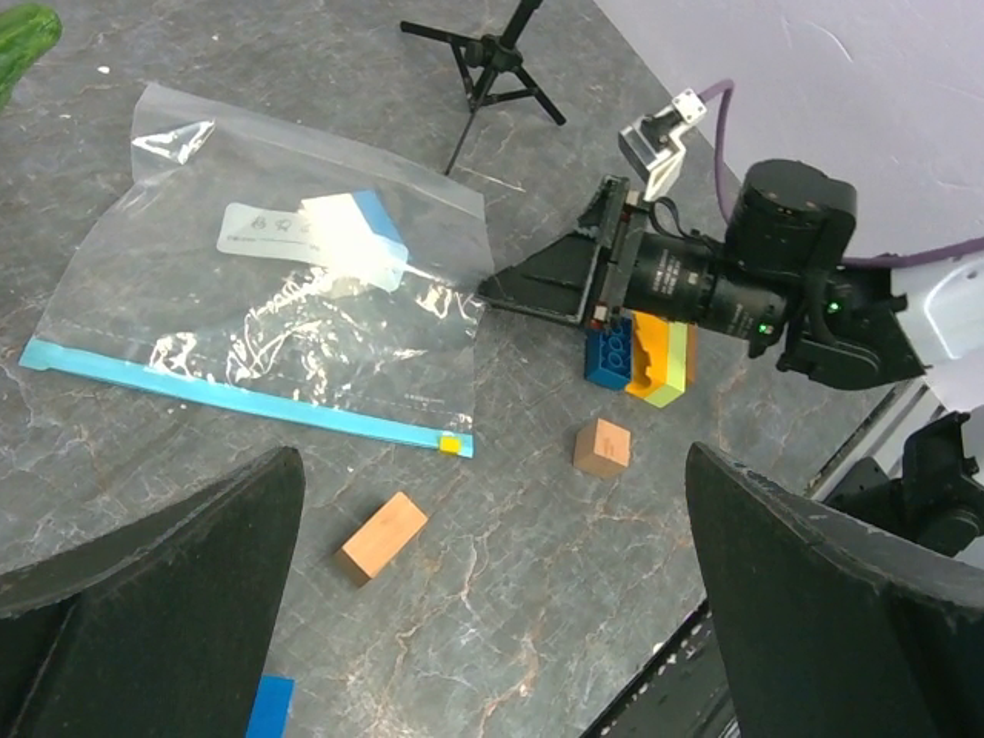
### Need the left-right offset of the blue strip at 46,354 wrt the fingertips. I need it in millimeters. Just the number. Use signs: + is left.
+246

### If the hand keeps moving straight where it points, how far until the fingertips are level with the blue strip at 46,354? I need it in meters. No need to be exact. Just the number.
0.16

